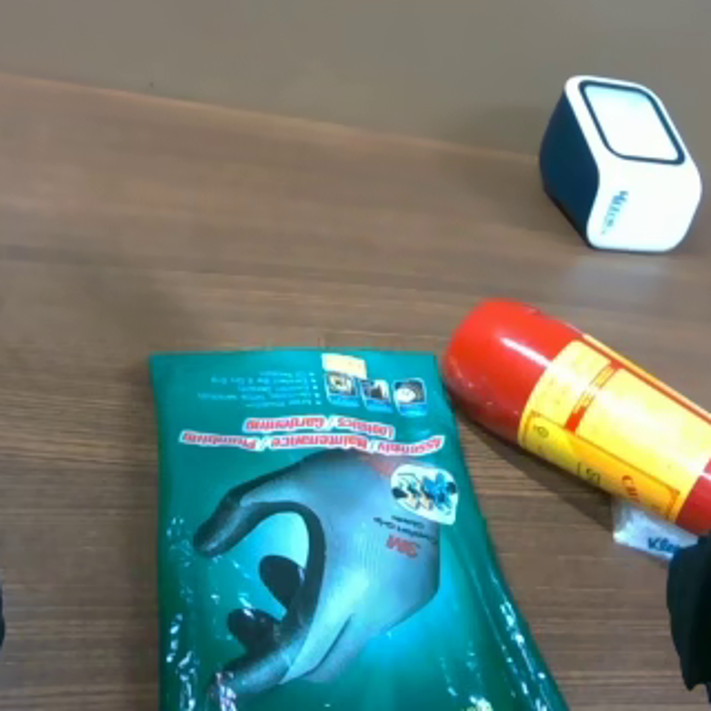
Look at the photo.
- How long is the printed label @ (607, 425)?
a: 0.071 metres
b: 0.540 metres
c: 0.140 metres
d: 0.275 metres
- a
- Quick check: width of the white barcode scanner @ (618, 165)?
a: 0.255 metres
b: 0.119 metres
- b
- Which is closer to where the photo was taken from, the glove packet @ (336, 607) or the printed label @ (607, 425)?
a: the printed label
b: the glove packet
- b
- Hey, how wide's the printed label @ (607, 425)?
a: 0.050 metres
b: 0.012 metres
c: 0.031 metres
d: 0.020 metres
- a
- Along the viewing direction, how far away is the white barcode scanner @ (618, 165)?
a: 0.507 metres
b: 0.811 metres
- a
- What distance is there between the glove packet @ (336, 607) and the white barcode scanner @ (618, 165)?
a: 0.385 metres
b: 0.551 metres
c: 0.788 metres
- a
